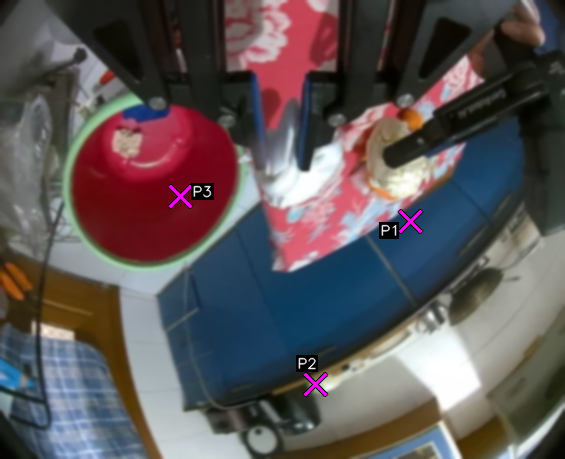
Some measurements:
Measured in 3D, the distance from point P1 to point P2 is 84.0 centimeters.
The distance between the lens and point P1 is 68.3 centimeters.
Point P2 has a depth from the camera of 88.3 centimeters.
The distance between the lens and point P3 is 38.9 centimeters.
